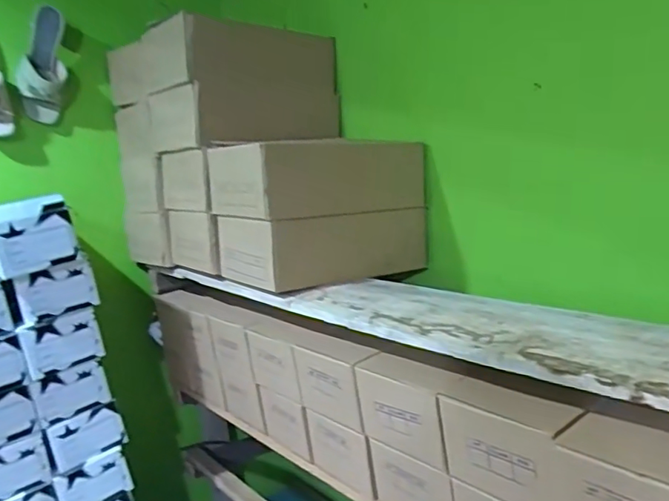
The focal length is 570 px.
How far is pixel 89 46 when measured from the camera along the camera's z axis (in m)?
1.210

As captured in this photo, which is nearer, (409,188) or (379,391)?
(379,391)

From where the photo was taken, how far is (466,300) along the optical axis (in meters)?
0.753

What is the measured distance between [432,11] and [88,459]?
1.000 metres

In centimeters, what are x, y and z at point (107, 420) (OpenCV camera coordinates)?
(-42.3, 31.8, 105.6)

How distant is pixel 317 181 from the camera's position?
903 millimetres

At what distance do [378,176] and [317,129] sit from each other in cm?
23.4

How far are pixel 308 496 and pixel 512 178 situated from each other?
112.4 centimetres

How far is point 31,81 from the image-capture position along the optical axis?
1130mm

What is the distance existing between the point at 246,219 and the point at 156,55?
0.389 metres

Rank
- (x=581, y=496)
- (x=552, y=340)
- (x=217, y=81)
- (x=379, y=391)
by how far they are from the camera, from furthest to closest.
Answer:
(x=217, y=81) > (x=379, y=391) > (x=552, y=340) > (x=581, y=496)

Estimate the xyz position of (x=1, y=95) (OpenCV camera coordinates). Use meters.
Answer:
(-0.645, -0.299, 1.095)

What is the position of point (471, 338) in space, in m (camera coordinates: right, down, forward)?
(0.147, 0.094, 0.608)

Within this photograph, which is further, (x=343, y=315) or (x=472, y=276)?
(x=472, y=276)

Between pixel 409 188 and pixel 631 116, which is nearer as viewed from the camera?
pixel 631 116

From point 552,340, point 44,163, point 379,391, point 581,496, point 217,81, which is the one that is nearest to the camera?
point 581,496

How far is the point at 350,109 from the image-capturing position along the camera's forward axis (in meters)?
1.137

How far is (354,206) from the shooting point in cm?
96.6

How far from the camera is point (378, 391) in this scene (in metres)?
0.701

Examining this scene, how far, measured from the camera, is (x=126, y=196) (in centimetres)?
129.1

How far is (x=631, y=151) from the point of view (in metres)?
0.768

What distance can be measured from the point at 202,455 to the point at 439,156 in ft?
2.857

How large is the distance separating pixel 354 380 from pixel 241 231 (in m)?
0.329
